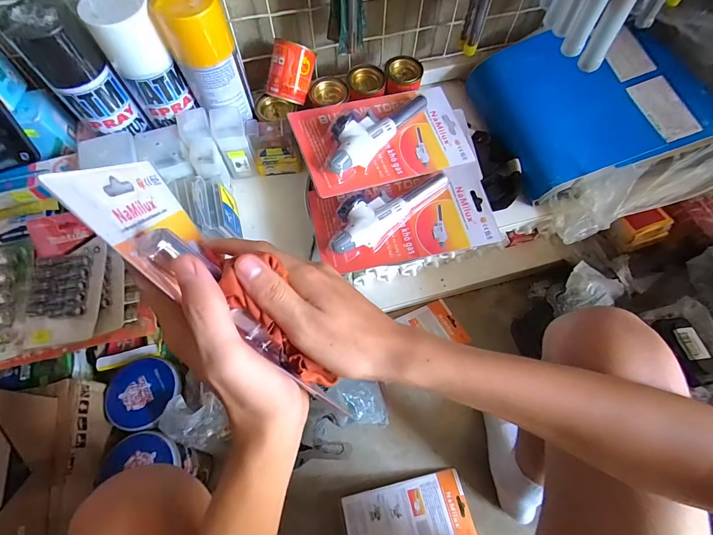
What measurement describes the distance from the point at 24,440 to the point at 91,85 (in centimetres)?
44.9

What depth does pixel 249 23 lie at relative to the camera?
459 millimetres

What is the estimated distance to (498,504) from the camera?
64.0cm

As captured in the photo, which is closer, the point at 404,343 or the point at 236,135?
the point at 404,343

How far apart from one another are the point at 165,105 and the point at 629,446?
1.736ft

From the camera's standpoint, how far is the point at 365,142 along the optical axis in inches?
15.86

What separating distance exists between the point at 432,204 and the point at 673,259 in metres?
0.591

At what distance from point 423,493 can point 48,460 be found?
0.585 m

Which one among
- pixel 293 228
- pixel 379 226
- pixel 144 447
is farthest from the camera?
pixel 144 447

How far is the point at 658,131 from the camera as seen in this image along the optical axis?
0.466 meters

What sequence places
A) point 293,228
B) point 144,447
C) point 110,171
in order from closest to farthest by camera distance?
1. point 110,171
2. point 293,228
3. point 144,447

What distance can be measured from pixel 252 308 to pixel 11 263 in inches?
13.76

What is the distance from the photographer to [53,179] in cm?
16.4

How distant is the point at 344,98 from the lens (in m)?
0.488

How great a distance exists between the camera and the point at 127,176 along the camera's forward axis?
0.231 m

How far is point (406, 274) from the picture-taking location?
750 millimetres

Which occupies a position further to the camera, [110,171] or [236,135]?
[236,135]

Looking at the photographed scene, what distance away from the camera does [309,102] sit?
1.590 ft

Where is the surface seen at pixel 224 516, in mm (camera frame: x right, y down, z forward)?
(-75, 142, 198)

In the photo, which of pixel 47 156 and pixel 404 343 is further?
pixel 47 156

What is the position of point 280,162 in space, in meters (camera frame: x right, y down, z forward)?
(-0.106, -0.146, 0.482)

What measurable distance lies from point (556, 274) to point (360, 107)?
621mm

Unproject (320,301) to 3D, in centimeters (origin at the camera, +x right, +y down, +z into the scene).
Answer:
(-2.4, 2.3, 23.3)
